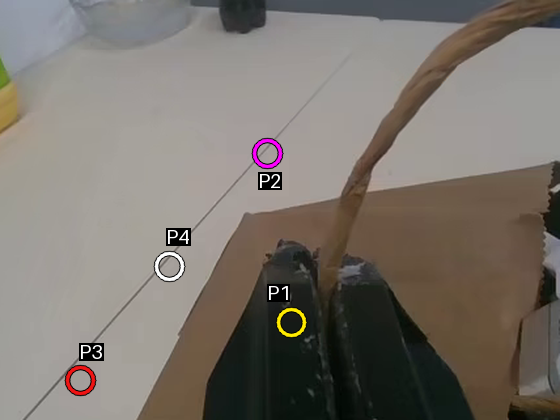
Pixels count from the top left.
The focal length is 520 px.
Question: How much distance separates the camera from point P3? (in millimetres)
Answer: 281

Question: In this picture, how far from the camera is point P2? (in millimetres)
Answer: 430

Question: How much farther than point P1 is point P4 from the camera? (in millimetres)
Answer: 275

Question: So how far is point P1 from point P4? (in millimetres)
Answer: 286

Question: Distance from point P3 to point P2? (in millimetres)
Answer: 228

